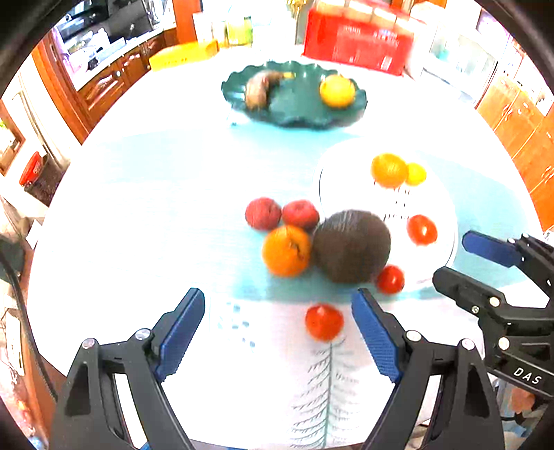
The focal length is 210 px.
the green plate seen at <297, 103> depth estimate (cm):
28.4
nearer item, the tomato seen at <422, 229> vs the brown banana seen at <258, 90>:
tomato
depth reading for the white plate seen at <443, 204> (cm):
22.3
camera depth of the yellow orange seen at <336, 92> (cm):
25.1
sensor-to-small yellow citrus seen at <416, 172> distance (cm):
21.0
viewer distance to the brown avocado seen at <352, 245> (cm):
13.8
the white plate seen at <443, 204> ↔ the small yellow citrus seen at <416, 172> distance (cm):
6.7
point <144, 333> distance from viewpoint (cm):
6.8
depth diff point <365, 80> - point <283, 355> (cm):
21.0
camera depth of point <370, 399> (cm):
13.4
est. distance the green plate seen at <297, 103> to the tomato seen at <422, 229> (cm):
25.1
